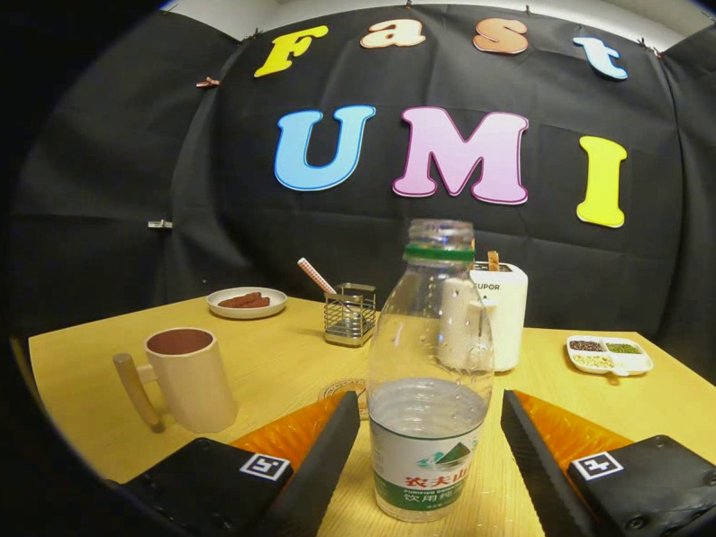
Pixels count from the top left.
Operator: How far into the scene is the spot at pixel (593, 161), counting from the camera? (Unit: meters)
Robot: ~0.536 m.
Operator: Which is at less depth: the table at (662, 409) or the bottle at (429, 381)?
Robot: The bottle.
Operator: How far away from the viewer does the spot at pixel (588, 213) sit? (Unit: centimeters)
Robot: ~55.7 cm.
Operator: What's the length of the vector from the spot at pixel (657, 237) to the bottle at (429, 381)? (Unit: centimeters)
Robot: ~85.5 cm.
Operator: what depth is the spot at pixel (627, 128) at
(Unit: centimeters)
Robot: ~47.9 cm.
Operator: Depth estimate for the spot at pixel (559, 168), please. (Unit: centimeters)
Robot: ~57.5 cm.
